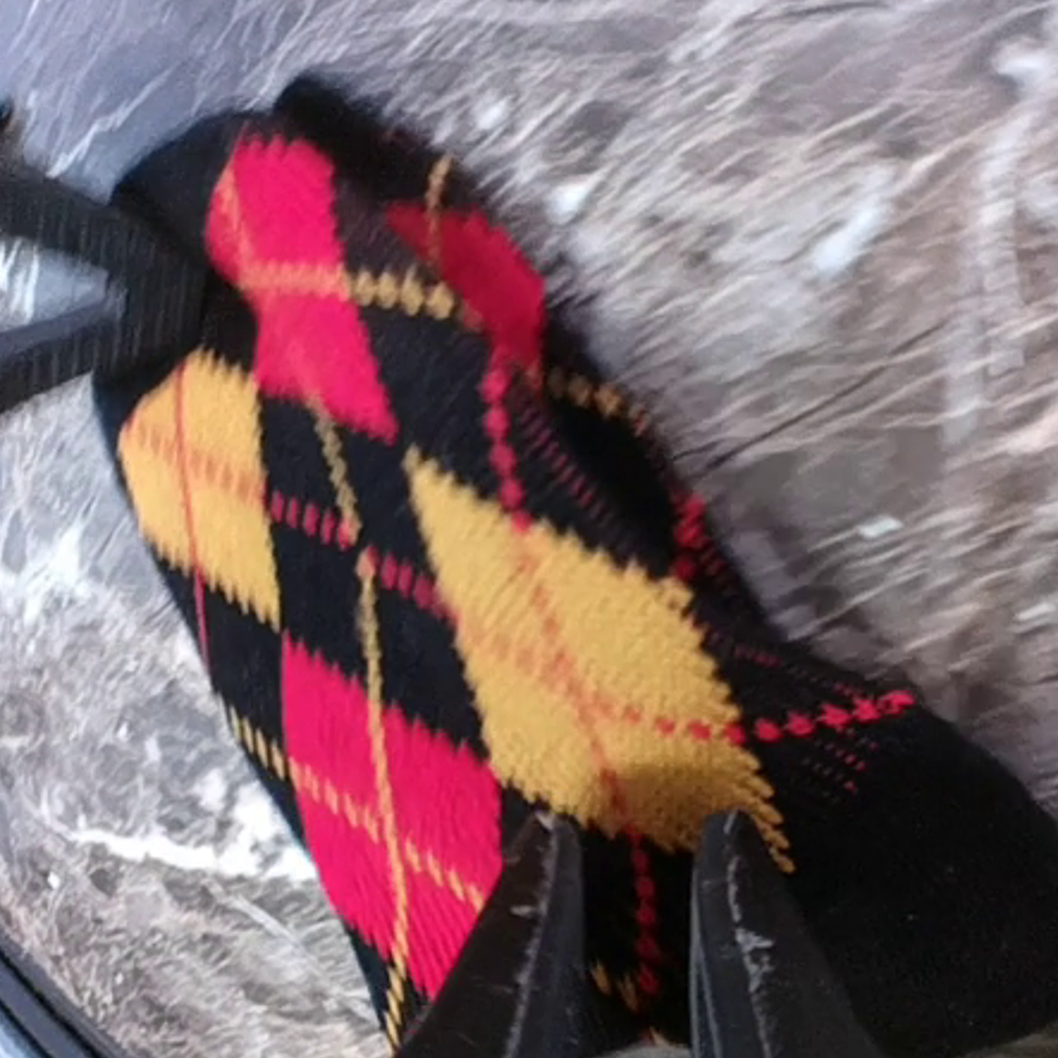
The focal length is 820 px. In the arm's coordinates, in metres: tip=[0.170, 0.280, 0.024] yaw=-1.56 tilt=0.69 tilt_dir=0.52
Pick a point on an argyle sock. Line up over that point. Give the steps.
Argyle sock: at (471, 614)
Where the gripper would land: (662, 840)
Error right in the picture ≈ -0.024 m
Error up in the picture ≈ 0.024 m
Picture right, in the arm's axes = (cos(yaw), sin(yaw)) = (cos(-1.56), sin(-1.56)) = (0.011, -1.000)
Picture up, in the arm's axes = (-sin(yaw), cos(yaw)) = (1.000, 0.011)
Move = error right × picture right + error up × picture up = -0.024 × (0.011, -1.000) + 0.024 × (1.000, 0.011) = (0.024, 0.024) m
Target = tip + move = (0.170, 0.280) + (0.024, 0.024) = (0.194, 0.304) m
Length of the move = √(0.024² + 0.024²) = 0.034 m
Lined up to begin with (within 0.02 m)? 0.034 ≥ 0.02, so no
